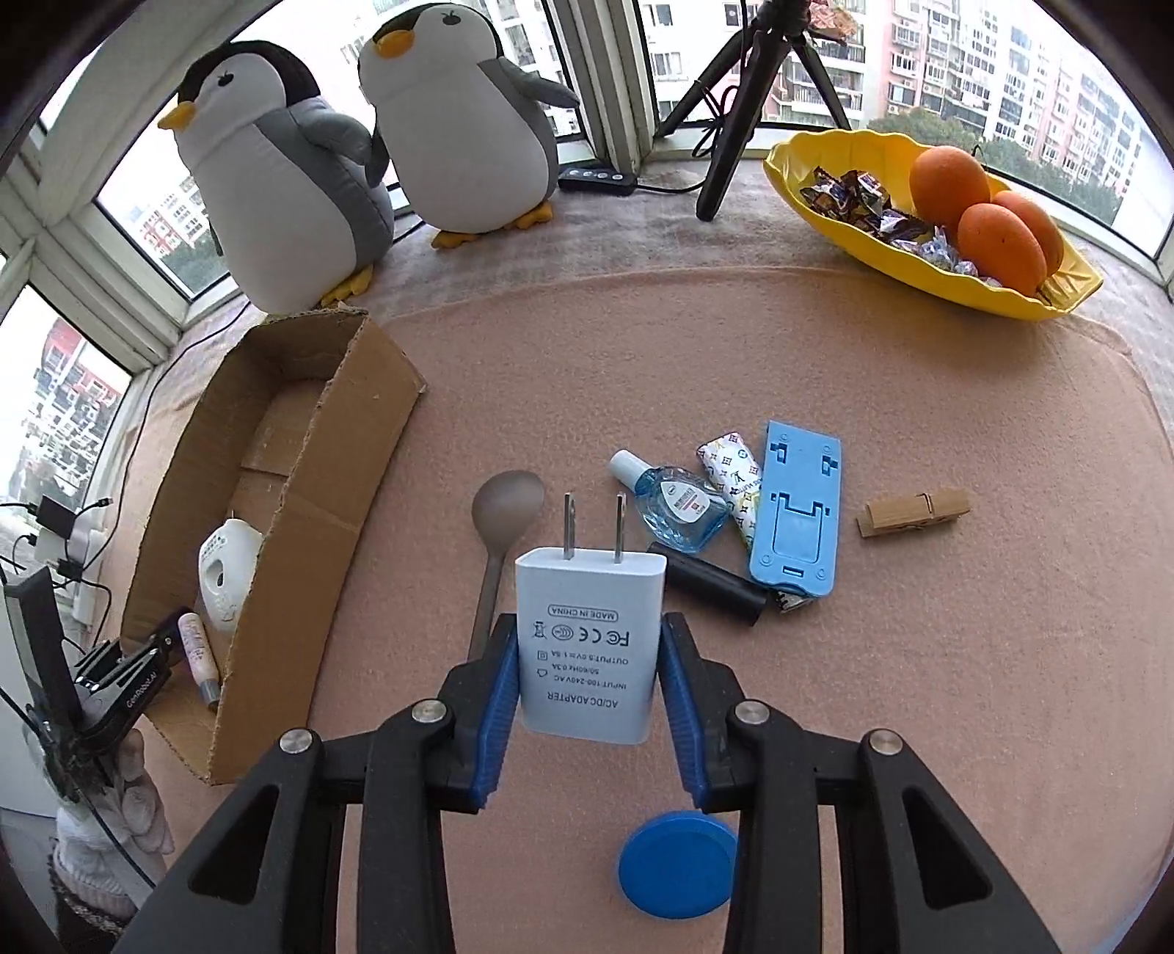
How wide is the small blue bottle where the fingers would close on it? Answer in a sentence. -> The real-world width of the small blue bottle is close to 2.7 cm.
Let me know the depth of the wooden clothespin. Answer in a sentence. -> The camera's distance to the wooden clothespin comes out to 16.5 cm.
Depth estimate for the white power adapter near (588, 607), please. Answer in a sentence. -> Seen from the camera, the white power adapter near (588, 607) lies at a depth of 10.1 cm.
